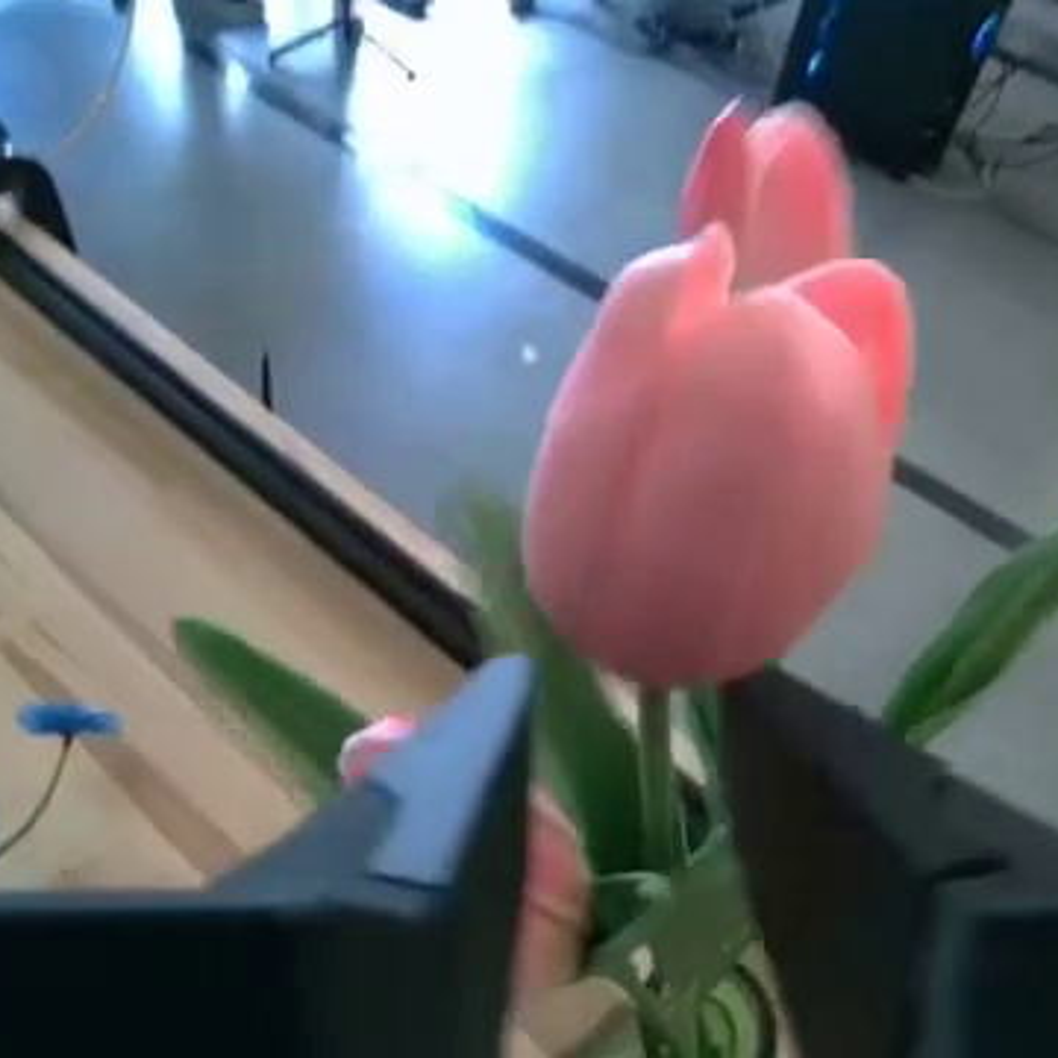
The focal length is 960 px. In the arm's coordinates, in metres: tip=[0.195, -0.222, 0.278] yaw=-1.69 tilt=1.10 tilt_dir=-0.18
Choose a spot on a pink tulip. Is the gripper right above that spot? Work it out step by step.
Pink tulip: at (721, 456)
Spot straight below the gripper: (642, 695)
Offset right in the image ~ -0.001 m
Offset up in the image ~ -0.002 m
Image right, in the arm's axes = (cos(yaw), sin(yaw)) = (cos(-1.69), sin(-1.69)) = (-0.119, -0.993)
Image up, in the arm's axes = (-sin(yaw), cos(yaw)) = (0.993, -0.119)
Move = offset right * image right + offset up * image up = -0.001 * (-0.119, -0.993) + (-0.002) * (0.993, -0.119) = (-0.002, 0.001) m
Target = tip + move = (0.195, -0.222) + (-0.002, 0.001) = (0.193, -0.221) m
Distance to move = sqrt((-0.002)**2 + 0.001**2) = 0.002 m
Lined up (within 0.02 m)? 0.002 < 0.02, so yes
